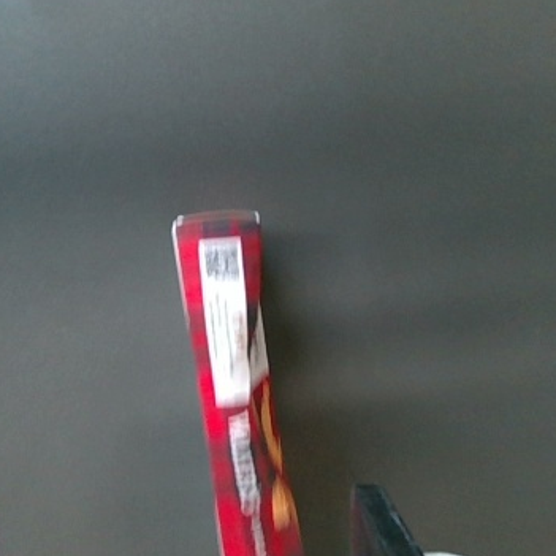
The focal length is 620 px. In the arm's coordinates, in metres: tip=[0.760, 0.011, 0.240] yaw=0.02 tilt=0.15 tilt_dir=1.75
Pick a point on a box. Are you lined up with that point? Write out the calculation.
Box: pixel (241, 430)
Where the gripper would land: (192, 402)
Offset right in the image: about 0.022 m
Offset up in the image: about -0.012 m
Image right, in the arm's axes = (cos(yaw), sin(yaw)) = (cos(0.02), sin(0.02)) = (1.000, 0.020)
Image up, in the arm's axes = (-sin(yaw), cos(yaw)) = (-0.020, 1.000)
Move = offset right * image right + offset up * image up = 0.022 * (1.000, 0.020) + (-0.012) * (-0.020, 1.000) = (0.022, -0.012) m
Target = tip + move = (0.760, 0.011) + (0.022, -0.012) = (0.782, -0.001) m
Length of the move = sqrt(0.022^2 + (-0.012)^2) = 0.025 m
Lined up (within 0.02 m)? 0.025 >= 0.02, so no
